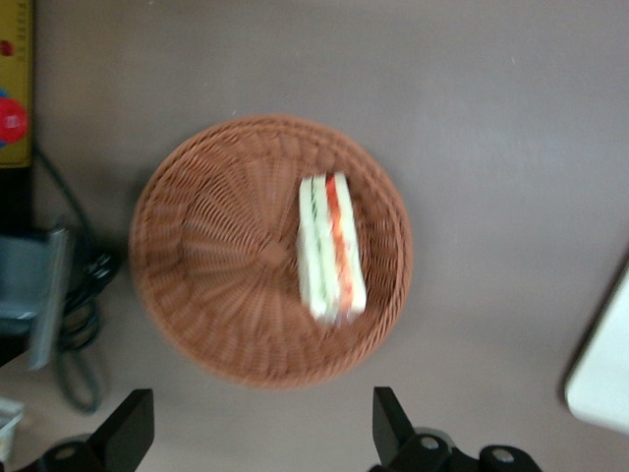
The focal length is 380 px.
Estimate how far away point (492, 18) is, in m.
0.39
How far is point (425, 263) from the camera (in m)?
0.44
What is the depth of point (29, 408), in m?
0.50
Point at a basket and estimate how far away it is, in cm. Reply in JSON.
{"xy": [212, 250], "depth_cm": 43.1}
